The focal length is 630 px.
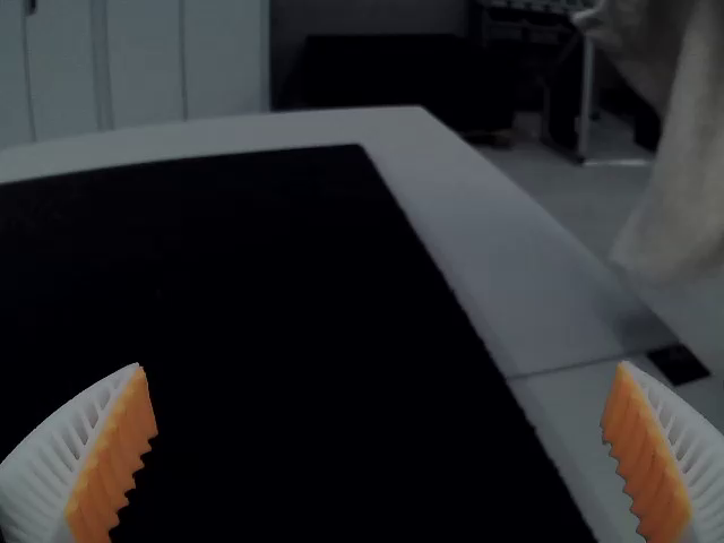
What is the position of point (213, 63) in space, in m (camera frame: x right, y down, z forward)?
(-0.876, -1.223, 3.201)

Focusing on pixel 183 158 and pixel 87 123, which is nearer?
pixel 183 158

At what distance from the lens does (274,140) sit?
0.941m

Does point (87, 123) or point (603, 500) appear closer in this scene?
point (603, 500)

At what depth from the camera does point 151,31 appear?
300.7 cm

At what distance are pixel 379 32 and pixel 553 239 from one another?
353.6cm

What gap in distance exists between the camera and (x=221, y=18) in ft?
10.059

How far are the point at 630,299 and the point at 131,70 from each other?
10.666 feet

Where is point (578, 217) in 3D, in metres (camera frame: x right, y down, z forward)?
(0.907, -0.285, 2.588)

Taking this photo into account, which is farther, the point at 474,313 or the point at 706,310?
the point at 706,310

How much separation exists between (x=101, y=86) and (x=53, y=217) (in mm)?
2899

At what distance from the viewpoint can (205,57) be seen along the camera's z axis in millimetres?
3168

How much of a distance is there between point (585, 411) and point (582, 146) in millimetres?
3076

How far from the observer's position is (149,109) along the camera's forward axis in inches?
128.30

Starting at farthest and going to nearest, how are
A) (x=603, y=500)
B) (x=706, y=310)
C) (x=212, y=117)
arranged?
(x=212, y=117), (x=706, y=310), (x=603, y=500)

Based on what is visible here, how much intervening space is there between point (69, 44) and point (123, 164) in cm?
276.9

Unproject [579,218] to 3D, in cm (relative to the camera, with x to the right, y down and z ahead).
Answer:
(90.7, -27.9, 257.4)

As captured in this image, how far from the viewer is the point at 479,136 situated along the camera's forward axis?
3437 millimetres

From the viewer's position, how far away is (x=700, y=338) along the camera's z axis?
5.896ft

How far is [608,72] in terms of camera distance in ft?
11.119

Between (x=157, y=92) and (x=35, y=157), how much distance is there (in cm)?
254.7

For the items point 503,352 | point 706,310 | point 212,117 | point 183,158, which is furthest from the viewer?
point 212,117

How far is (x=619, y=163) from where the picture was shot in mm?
3282
